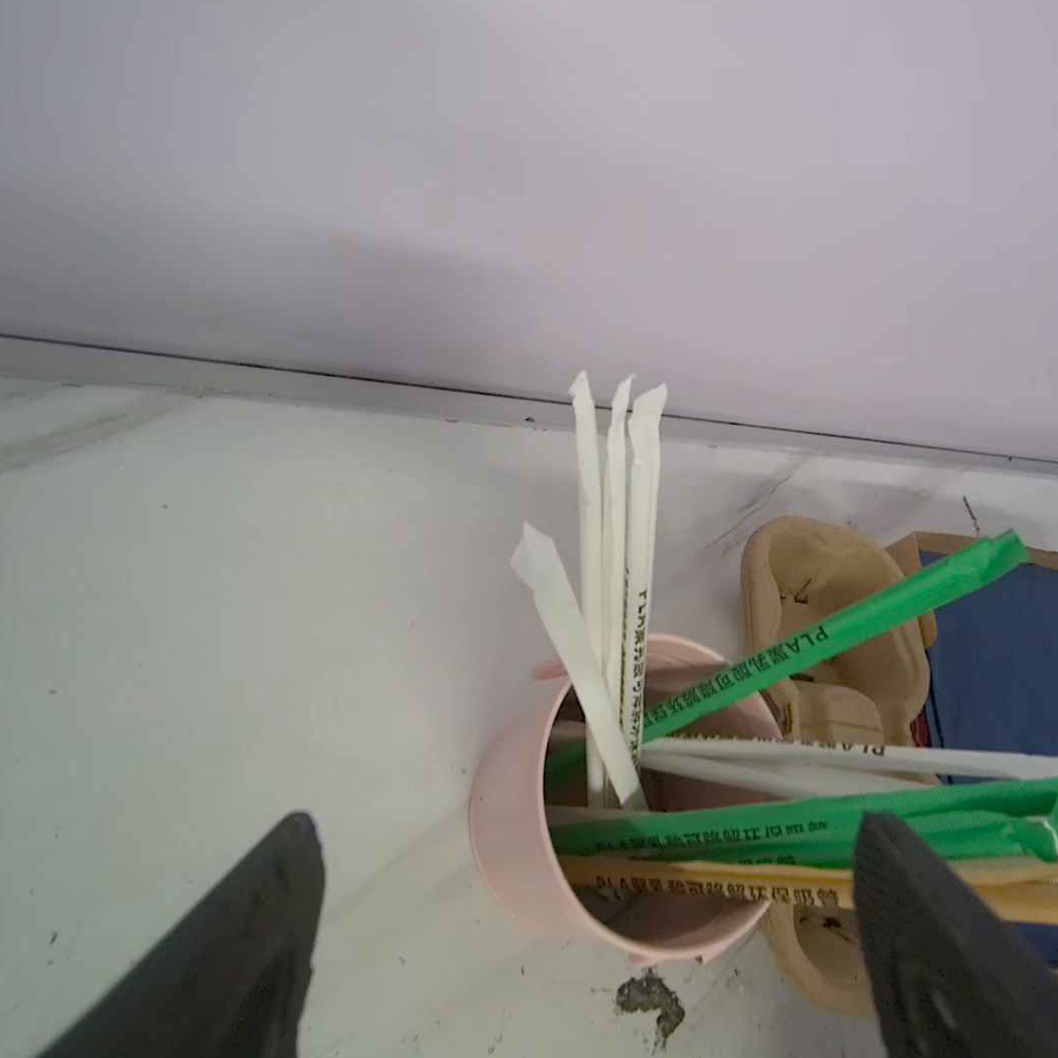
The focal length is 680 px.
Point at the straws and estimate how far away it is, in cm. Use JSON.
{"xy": [831, 635], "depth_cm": 22.8}
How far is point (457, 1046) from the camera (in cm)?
26.7
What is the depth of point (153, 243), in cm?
30.9
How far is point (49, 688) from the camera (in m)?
0.273
